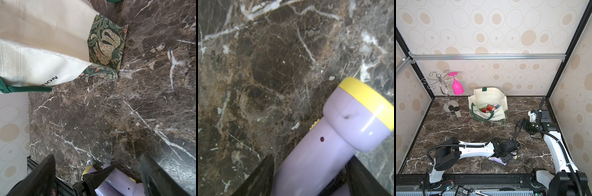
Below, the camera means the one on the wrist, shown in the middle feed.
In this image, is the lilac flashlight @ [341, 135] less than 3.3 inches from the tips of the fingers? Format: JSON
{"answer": true}
